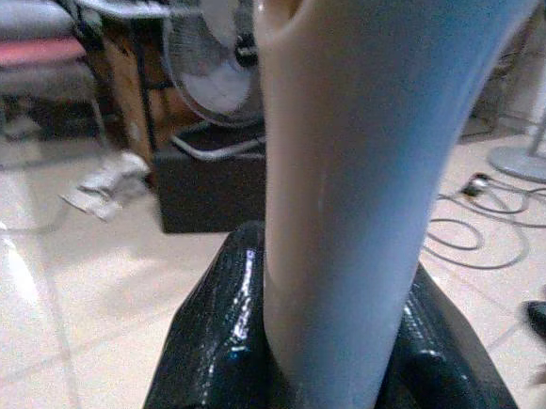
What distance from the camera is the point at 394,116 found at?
5.1 centimetres

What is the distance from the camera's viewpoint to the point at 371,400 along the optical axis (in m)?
0.06

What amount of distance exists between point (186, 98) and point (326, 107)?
39.32 inches

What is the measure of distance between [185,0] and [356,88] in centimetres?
98.4

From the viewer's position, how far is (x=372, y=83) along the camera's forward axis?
0.05 m

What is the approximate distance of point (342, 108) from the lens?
0.05m

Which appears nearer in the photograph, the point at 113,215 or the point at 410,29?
the point at 410,29

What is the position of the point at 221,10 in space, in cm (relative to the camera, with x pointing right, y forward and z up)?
(-12.7, 94.6, 47.9)

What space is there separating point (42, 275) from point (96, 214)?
11.00 inches

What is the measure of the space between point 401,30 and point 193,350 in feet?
0.17

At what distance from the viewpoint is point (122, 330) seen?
0.92m

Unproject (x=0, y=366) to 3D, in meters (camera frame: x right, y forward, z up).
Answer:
(-0.594, 0.845, -0.353)

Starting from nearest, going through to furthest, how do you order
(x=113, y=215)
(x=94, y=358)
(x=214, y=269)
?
(x=214, y=269)
(x=94, y=358)
(x=113, y=215)

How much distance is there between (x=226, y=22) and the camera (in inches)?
37.84

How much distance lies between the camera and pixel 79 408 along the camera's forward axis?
78.3cm

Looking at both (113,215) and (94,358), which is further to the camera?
(113,215)

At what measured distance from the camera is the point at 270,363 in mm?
61

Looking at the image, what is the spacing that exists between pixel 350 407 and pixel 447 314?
0.02 m

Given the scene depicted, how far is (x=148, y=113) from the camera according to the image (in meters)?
1.15

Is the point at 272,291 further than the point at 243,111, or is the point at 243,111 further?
the point at 243,111

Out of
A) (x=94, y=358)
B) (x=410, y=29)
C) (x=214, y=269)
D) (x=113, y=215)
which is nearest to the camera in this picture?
(x=410, y=29)

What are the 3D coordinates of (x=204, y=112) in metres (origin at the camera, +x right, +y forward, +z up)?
(-0.183, 1.032, 0.247)
